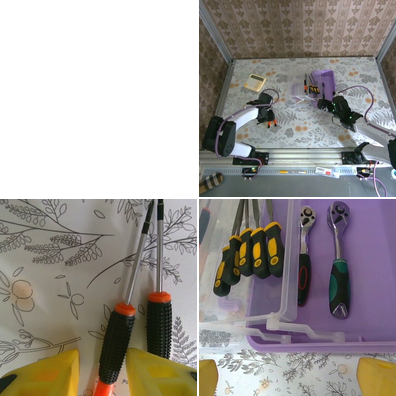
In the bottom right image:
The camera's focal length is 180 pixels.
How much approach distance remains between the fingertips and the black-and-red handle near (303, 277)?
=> 5.6in
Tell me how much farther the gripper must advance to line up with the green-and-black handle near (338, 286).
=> 4.2in
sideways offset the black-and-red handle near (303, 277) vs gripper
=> Right: 0.9in
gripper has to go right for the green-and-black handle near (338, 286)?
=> Yes
